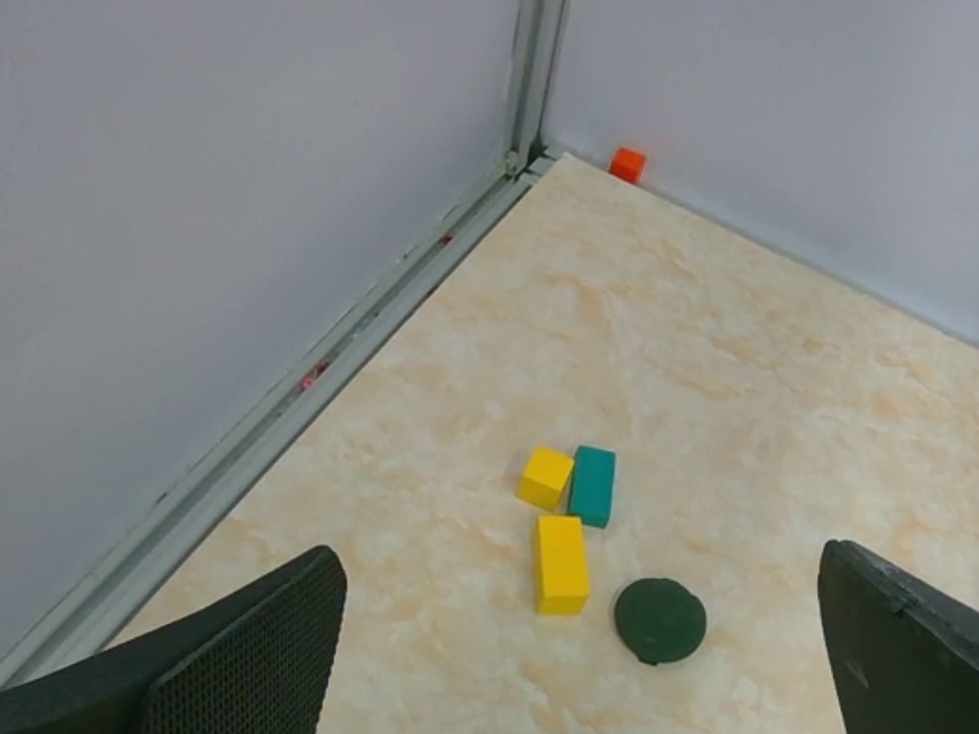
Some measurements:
- Starting a slow downward pan at the top of the picture, which would a viewer see before the other: the dark green round disc or the teal block at (592, 463)?
- the teal block
- Which direction, right or left, in the camera's frame, would you tell someone to slide the dark green round disc so it sits level with the gripper side to side?
- left
- Is a rightward sweep from the image centre the one that risks meeting the dark green round disc?
- yes
- If you pan a magnifier upward starting at the photo's bottom edge, which of the teal block at (592, 463) or the dark green round disc does it pass over first?
- the dark green round disc
